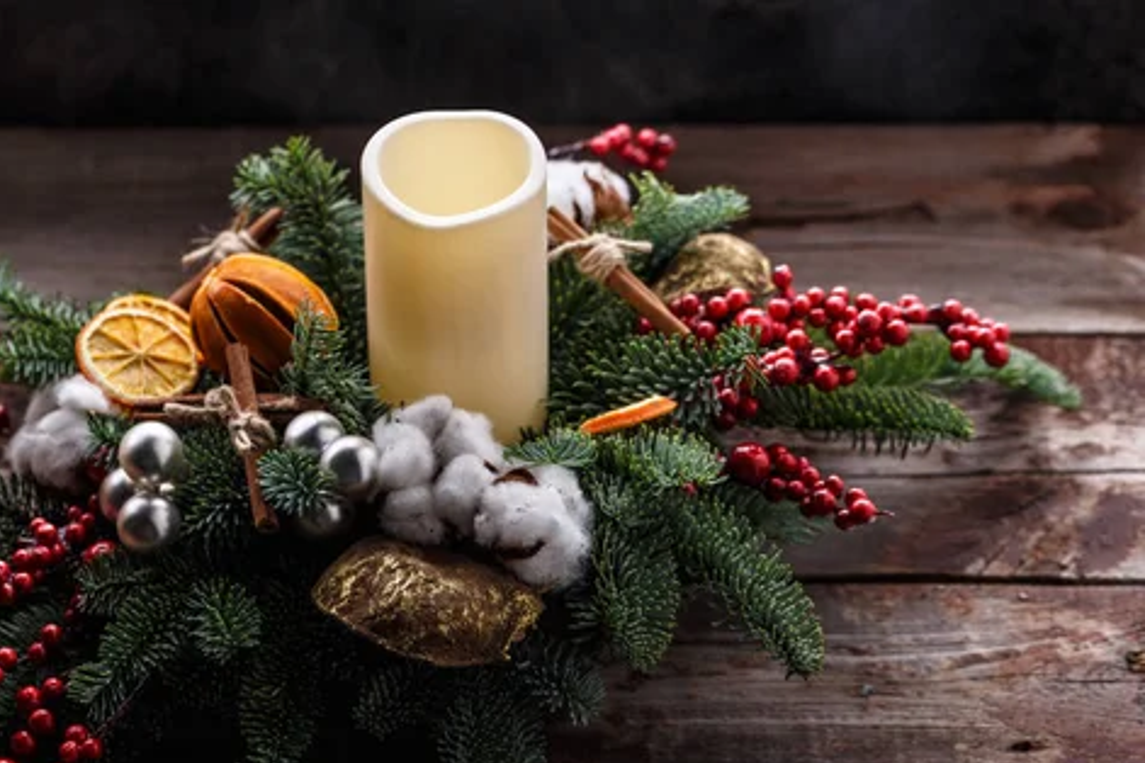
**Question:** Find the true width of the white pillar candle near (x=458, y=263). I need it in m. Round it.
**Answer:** Roughly 0.07 m.

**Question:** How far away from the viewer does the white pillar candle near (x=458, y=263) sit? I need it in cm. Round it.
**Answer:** Roughly 114 cm.

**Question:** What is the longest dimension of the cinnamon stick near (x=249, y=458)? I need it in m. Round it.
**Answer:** Roughly 0.08 m.

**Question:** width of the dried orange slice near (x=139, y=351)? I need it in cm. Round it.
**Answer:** Roughly 5 cm.

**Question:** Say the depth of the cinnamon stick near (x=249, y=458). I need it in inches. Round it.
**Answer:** Roughly 46 in.

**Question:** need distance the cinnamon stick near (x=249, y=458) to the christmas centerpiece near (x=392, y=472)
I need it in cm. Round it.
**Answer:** Roughly 6 cm.

